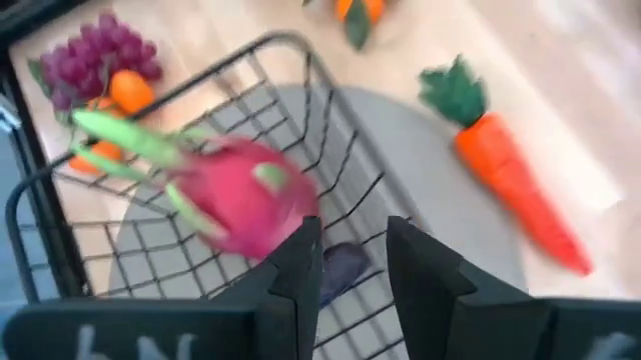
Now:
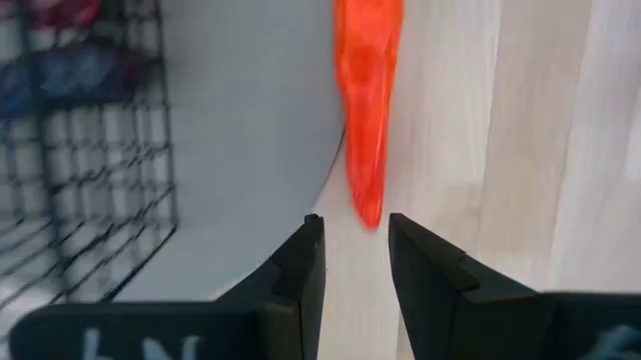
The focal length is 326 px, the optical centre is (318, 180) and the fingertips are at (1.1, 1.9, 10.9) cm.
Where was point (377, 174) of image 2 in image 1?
[553, 224]
